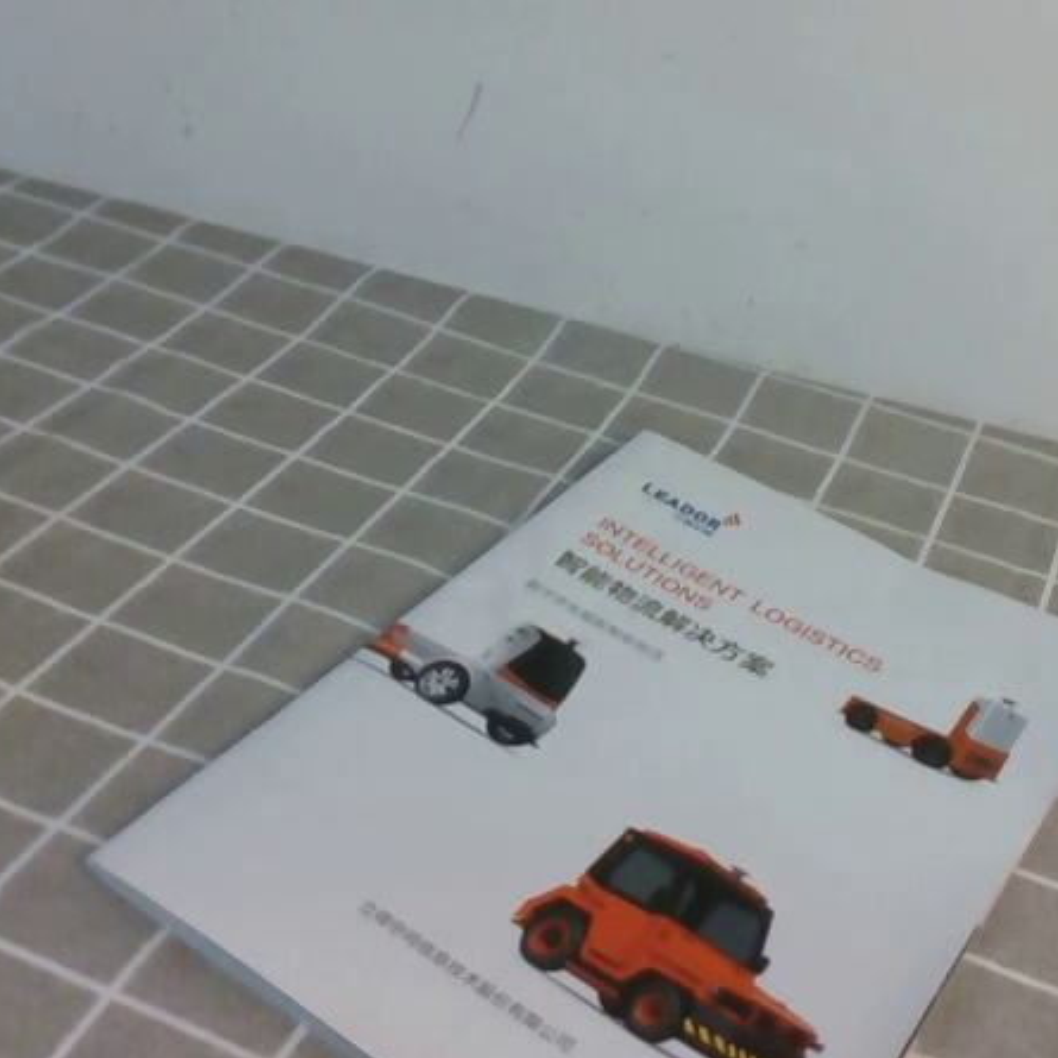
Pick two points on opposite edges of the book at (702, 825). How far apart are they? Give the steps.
Actual size ≈ 22.0 cm
Edge pixels: (377, 631), (948, 972)
Apparent size = √((948 − 377)² + (972 − 631)²) = 665 px
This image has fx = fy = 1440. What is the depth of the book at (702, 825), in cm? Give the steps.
Depth = focal length × actual size ÷ apparent size = 1440 × 22.0 ÷ 665 = 47.6 cm
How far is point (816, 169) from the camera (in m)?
0.61
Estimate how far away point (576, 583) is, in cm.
53.7
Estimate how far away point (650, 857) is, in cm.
43.7
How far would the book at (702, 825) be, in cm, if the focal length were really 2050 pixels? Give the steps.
Depth = focal length × actual size ÷ apparent size = 2050 × 22.0 ÷ 665 = 67.8 cm
